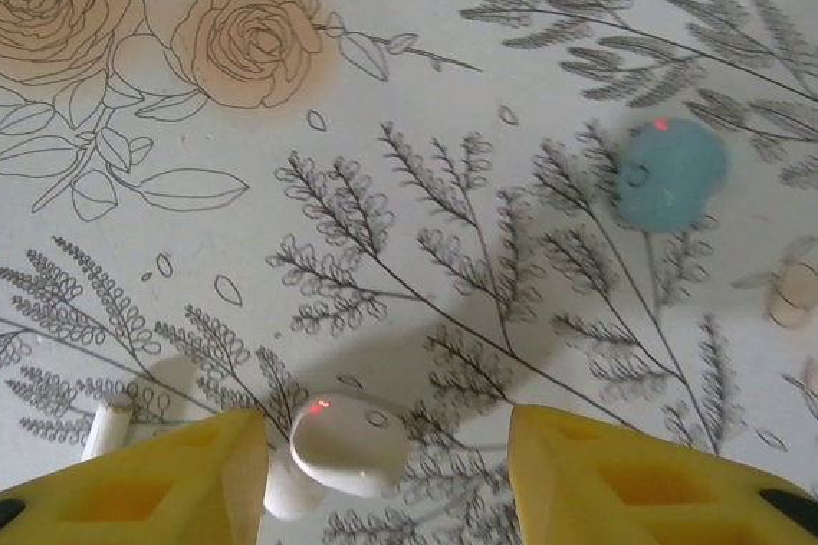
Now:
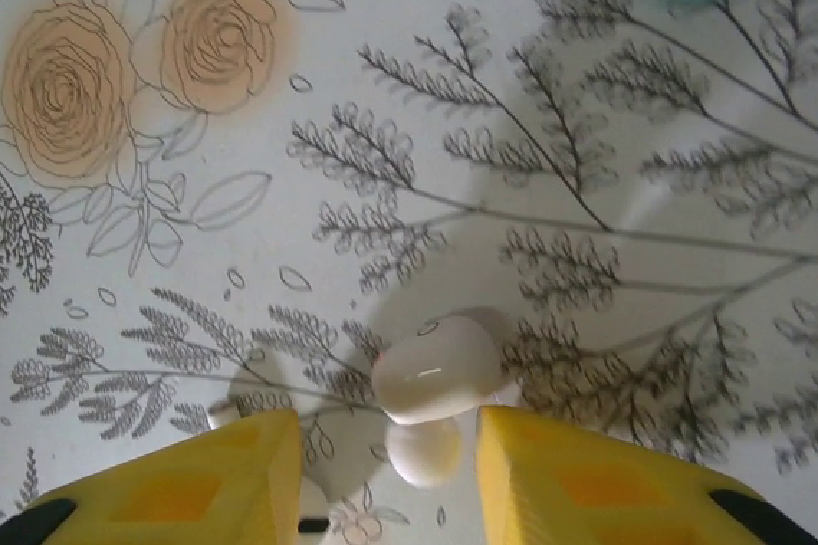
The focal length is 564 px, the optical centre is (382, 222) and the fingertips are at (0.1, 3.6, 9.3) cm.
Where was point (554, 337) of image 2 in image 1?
[439, 423]
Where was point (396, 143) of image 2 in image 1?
[379, 214]
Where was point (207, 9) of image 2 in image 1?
[255, 5]
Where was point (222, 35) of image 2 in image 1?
[259, 36]
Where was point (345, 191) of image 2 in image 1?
[315, 234]
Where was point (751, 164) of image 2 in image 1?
[619, 347]
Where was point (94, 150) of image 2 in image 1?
[50, 63]
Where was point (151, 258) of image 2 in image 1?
[70, 204]
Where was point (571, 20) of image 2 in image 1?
[552, 191]
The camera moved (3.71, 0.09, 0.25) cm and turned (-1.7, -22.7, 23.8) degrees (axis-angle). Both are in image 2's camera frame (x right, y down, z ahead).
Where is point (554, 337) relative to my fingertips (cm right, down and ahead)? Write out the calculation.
Same point in image 1: (439, 423)
Lens distortion: small
With the camera's turn undone = (439, 423) rotated by (1.7, 22.7, -23.8) degrees = (770, 339)
Parallax in x = 770 - 554 = 216 px
Pixels from centre = 770 - 382 = 388 px
Depth = (focal length * move right - pixels from centre * move ahead) / parallax = (564 * 3.71 - 388 * 0.25) / 216 = (2092.44 - 97) / 216 = 1995.44 / 216 = 9.2 cm
Right of the camera = (x - centre x) * depth / focal length = (554 - 382) * 9.2 / 564 = 2.8 cm
Down from the camera = (y - centre y) * depth / focal length = (337 - 222) * 9.2 / 564 = 1.9 cm
Offset = (right, down, depth) - fingertips = (2.8, 1.9, 9.2) - (0.1, 3.6, 9.3) = (2.7, -1.7, -0.1) cm
If I closed now, would that point be between the fingertips? maybe
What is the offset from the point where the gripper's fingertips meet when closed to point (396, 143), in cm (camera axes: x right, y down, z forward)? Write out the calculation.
Same point in image 1: (379, 214)
Lens distortion: small
With the camera's turn undone = (379, 214) rotated by (1.7, 22.7, -23.8) degrees = (600, 149)
Parallax in x = 600 - 396 = 204 px
Pixels from centre = 600 - 382 = 218 px
Depth = (focal length * move right - pixels from centre * move ahead) / parallax = (564 * 3.71 - 218 * 0.25) / 204 = (2092.44 - 54.5) / 204 = 2037.94 / 204 = 10.0 cm
Right of the camera = (x - centre x) * depth / focal length = (396 - 382) * 10.0 / 564 = 0.2 cm
Down from the camera = (y - centre y) * depth / focal length = (143 - 222) * 10.0 / 564 = -1.4 cm
Offset = (right, down, depth) - fingertips = (0.2, -1.4, 10.0) - (0.1, 3.6, 9.3) = (0.1, -5.0, 0.7) cm
If I closed now, would that point be between the fingertips? no
